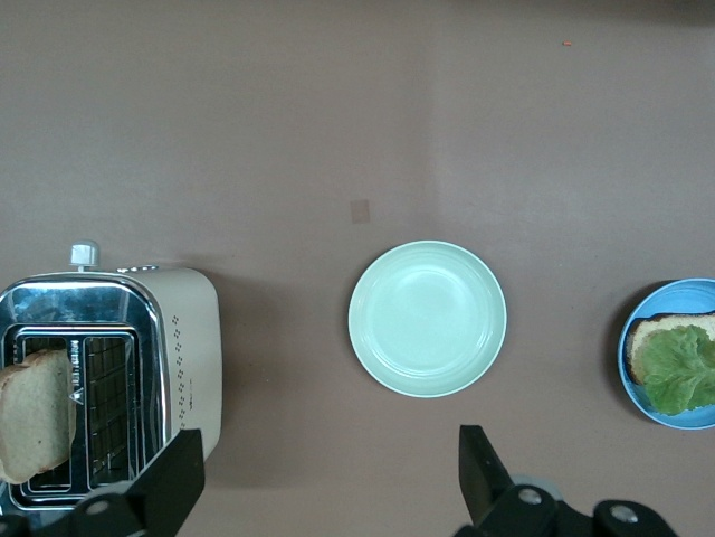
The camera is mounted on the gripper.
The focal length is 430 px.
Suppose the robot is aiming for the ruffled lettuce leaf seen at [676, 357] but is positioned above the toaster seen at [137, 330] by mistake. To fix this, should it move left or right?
right
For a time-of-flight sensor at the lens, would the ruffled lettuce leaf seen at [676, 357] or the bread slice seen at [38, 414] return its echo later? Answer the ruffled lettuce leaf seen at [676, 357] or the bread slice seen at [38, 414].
the ruffled lettuce leaf
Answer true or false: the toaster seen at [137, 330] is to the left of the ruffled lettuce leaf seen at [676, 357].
true
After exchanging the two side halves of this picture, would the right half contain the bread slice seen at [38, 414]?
yes
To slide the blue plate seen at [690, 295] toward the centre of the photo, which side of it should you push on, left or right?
right
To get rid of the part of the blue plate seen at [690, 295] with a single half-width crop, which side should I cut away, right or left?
right
